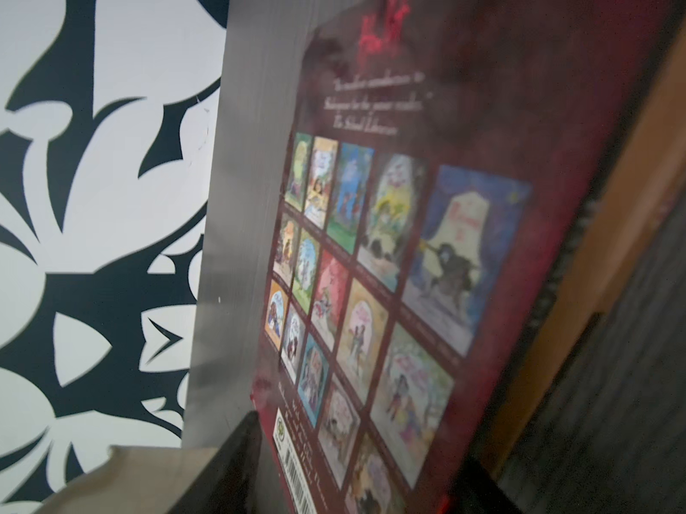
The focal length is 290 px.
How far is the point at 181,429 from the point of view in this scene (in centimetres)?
56.0

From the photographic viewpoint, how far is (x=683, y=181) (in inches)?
2.34

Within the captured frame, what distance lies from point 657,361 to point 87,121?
0.484 meters

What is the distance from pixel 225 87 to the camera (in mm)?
361

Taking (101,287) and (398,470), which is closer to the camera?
(398,470)

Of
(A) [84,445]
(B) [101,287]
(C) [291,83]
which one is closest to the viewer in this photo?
(C) [291,83]

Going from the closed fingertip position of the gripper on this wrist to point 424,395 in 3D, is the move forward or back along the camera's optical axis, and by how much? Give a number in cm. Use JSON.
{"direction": "back", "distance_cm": 2.0}

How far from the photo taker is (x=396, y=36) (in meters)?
0.087

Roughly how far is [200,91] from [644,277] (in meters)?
0.450

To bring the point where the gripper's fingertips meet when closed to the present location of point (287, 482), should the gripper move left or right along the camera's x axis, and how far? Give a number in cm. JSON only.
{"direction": "left", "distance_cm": 2.8}

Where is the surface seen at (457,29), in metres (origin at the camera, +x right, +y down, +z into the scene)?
(0.028, -0.052, 0.071)

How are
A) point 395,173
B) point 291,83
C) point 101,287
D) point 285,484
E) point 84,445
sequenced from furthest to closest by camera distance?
point 84,445 > point 101,287 > point 291,83 > point 285,484 > point 395,173

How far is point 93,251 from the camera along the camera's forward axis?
38.4 centimetres

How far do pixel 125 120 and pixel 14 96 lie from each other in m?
0.091

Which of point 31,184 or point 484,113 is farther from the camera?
point 31,184

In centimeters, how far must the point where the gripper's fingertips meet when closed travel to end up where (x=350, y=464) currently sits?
1.6

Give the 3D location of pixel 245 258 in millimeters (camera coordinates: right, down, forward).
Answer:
(-100, 1, 297)

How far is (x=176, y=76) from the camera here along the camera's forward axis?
0.359 metres

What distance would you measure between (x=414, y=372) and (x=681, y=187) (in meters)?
0.070

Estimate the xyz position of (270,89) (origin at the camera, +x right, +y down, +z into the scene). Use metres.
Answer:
(-0.061, -0.132, 0.246)

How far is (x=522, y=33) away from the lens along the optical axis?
60 millimetres

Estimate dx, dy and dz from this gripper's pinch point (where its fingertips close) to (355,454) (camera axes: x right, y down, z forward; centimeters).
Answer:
(0.2, 1.1, 0.2)

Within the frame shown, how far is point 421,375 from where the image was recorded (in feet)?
0.249

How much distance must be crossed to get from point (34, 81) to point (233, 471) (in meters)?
0.433

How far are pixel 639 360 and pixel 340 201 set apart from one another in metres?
0.096

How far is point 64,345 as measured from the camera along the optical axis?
0.407 m

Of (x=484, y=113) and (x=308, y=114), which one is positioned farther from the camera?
(x=308, y=114)
